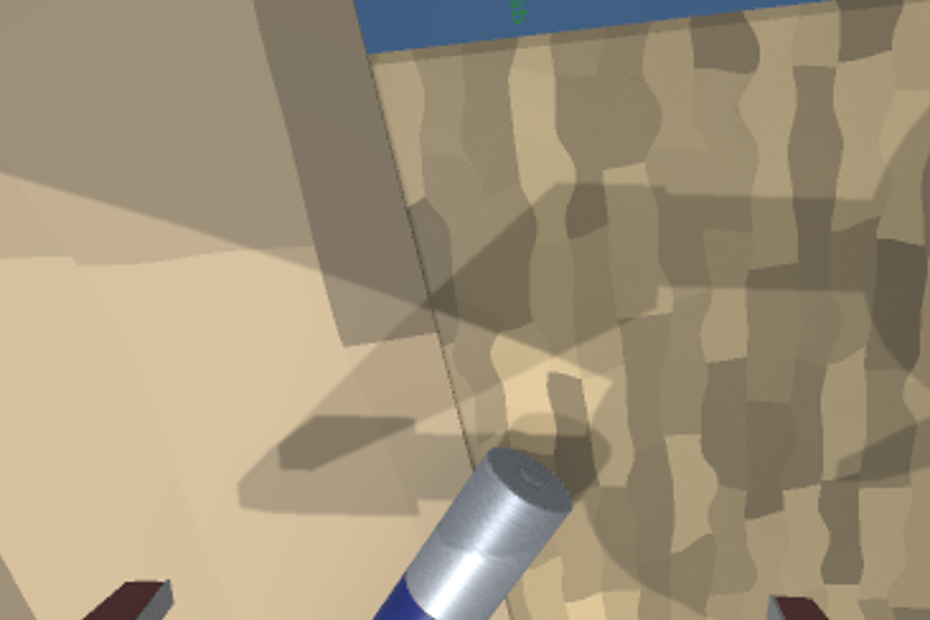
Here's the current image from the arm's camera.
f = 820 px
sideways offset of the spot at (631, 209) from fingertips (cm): right by 3
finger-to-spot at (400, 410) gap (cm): 4
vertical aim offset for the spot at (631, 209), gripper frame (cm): up by 7
